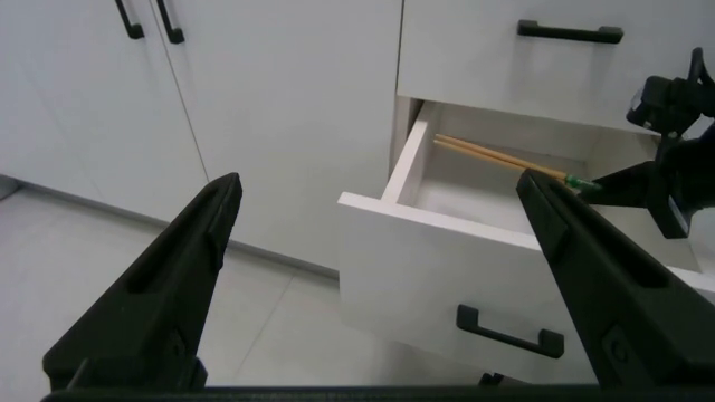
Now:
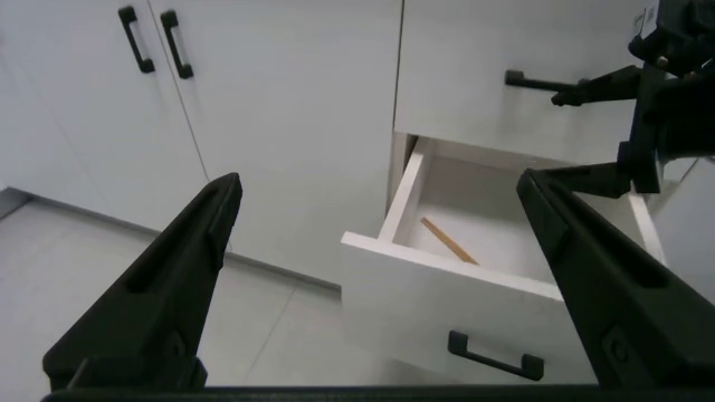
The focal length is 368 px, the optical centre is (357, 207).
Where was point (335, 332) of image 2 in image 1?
[334, 321]
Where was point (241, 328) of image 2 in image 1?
[236, 318]
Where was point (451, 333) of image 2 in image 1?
[460, 307]
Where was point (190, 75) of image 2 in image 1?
[181, 40]
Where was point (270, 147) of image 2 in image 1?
[266, 120]
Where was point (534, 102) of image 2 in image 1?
[549, 54]
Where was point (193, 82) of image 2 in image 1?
[185, 47]
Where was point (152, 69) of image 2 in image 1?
[141, 35]
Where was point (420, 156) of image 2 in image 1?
[424, 124]
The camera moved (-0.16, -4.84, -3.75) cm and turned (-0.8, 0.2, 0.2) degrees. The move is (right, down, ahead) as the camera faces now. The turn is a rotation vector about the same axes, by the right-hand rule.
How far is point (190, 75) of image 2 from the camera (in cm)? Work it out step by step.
In image 1: (181, 40)
Lens distortion: small
With the camera's turn undone = (181, 40) rotated by (0.8, -0.2, -0.2) degrees = (178, 34)
Disparity in y = 34 − 75 = -41 px
Pixels from centre = 34 − 207 = -173 px
Depth = (focal length × move down − pixels from centre × move ahead) ÷ disparity = (368 × (-4.84) − (-173) × (-3.75)) ÷ (-41) = (-1781.12 − 648.75) ÷ (-41) = -2429.87 ÷ (-41) = 59.3 cm
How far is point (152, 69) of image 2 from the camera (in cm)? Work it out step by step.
In image 1: (141, 35)
Lens distortion: small
With the camera's turn undone = (141, 35) rotated by (0.8, -0.2, -0.2) degrees = (137, 29)
Disparity in y = 29 − 69 = -40 px
Pixels from centre = 29 − 207 = -178 px
Depth = (focal length × move down − pixels from centre × move ahead) ÷ disparity = (368 × (-4.84) − (-178) × (-3.75)) ÷ (-40) = (-1781.12 − 667.5) ÷ (-40) = -2448.62 ÷ (-40) = 61.2 cm
